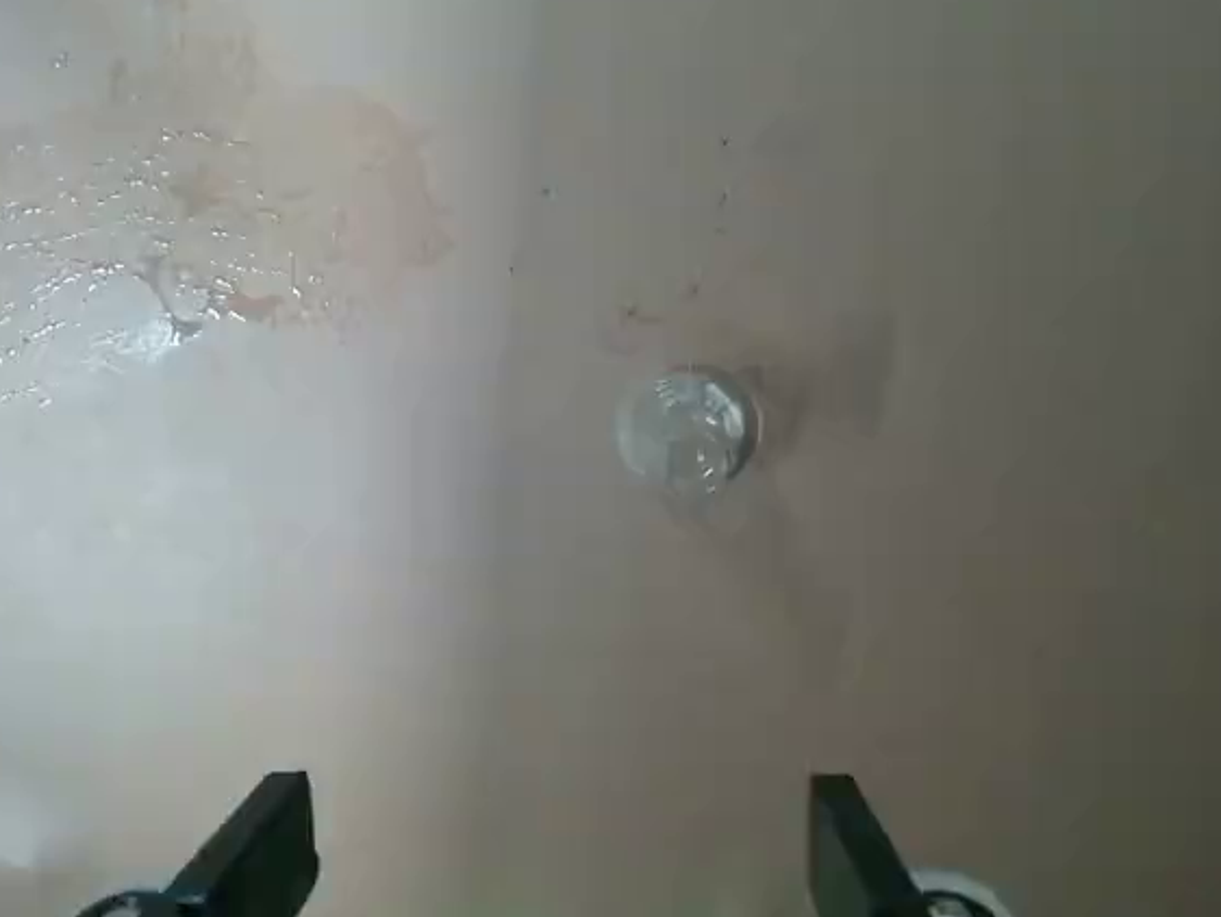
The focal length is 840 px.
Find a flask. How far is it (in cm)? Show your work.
Pixel: (685, 431)
Edges: (622, 401), (751, 454)
Size in pixels = √((751 − 622)² + (454 − 401)²) = 139 px
Real size ≈ 9.7 cm
Distance = focal length × real size / size in pixels = 840 × 9.7 / 139 = 58.6 cm
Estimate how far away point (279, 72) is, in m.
0.554
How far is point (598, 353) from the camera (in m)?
0.582
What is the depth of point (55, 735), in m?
0.651
